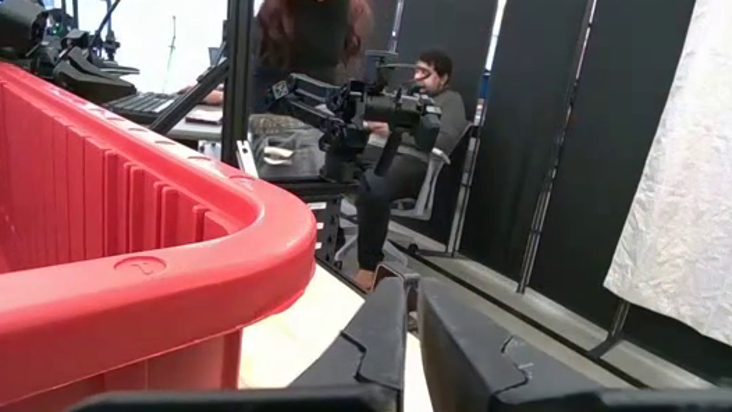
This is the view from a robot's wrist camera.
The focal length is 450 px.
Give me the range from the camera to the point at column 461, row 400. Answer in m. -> 0.073 meters
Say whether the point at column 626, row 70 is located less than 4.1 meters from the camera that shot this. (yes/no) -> Yes
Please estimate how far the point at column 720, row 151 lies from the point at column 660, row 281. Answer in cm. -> 59.2 centimeters
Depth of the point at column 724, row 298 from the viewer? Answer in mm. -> 1773 millimeters
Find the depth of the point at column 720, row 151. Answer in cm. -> 177.5 centimeters
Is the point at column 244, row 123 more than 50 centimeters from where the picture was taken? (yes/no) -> Yes
